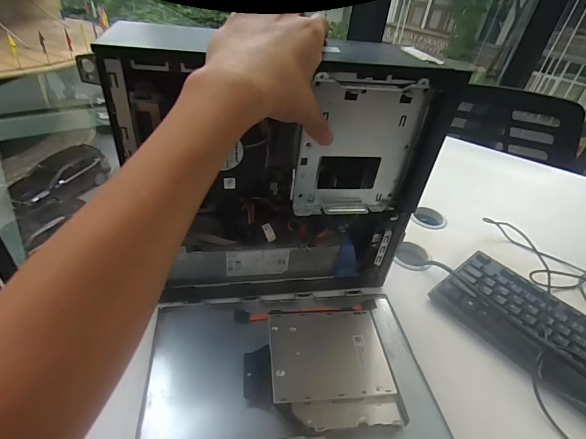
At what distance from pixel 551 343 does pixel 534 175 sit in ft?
1.840

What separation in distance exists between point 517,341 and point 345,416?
0.233m

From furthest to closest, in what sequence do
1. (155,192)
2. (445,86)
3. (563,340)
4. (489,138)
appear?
(489,138), (563,340), (445,86), (155,192)

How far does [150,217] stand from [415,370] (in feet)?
1.136

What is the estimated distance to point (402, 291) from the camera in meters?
0.481

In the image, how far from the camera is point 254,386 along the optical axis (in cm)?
34.5

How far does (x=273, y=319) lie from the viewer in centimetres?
40.5

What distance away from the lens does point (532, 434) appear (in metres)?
0.345

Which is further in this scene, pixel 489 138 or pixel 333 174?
pixel 489 138

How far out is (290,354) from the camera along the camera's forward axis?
0.373 m

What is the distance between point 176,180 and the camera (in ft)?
0.587

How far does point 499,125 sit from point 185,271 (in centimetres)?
108.6

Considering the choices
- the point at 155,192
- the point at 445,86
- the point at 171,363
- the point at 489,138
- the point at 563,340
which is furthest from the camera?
the point at 489,138

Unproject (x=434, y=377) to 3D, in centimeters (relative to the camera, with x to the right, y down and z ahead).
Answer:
(15.8, 17.6, 37.9)

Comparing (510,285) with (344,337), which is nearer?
(344,337)

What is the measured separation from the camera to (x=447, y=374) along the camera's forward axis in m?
0.382

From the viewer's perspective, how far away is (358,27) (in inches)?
42.19

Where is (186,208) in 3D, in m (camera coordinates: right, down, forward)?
(-0.060, -0.006, 0.191)

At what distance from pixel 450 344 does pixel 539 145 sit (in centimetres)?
90.0

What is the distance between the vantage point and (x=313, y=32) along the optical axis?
0.843 feet

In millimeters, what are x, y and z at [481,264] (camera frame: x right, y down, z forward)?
(282, 67, 508)

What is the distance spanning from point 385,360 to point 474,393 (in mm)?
100

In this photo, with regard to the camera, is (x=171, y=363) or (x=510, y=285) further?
(x=510, y=285)
